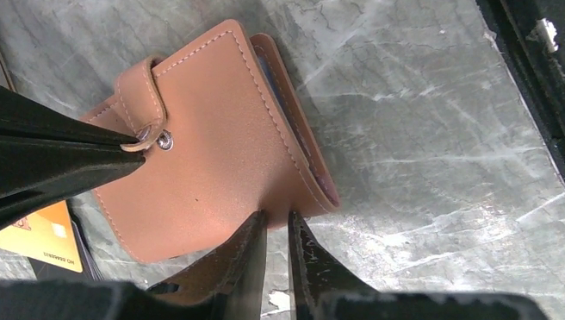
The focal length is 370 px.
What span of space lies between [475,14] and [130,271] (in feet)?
0.688

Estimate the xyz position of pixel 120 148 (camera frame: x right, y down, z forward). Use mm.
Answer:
(-62, -4, 143)

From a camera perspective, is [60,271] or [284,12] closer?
[284,12]

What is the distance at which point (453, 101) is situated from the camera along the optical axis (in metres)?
0.124

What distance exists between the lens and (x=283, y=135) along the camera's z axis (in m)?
0.132

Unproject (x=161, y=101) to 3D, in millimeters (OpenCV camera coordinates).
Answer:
(-46, -22, 144)

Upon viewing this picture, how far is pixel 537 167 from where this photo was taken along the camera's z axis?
121mm

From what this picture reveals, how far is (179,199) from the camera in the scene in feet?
0.518

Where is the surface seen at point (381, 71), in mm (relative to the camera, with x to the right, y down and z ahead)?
(34, -30, 129)

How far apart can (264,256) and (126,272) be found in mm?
125

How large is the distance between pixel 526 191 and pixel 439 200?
0.093ft

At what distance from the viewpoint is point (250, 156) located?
139 millimetres

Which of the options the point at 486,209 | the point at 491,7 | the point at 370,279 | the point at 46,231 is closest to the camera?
the point at 491,7

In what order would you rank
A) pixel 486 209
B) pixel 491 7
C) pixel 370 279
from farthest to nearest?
pixel 370 279, pixel 486 209, pixel 491 7

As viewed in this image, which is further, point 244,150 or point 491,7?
point 244,150

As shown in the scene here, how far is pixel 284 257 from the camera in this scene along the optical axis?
0.172 metres

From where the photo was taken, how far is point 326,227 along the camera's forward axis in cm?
15.8

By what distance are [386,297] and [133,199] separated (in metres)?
0.155

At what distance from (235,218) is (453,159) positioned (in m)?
0.086

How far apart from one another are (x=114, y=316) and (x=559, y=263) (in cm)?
15.2

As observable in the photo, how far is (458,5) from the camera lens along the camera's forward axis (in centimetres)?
11.4

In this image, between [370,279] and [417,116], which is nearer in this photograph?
[417,116]

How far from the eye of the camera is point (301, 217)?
0.432 ft
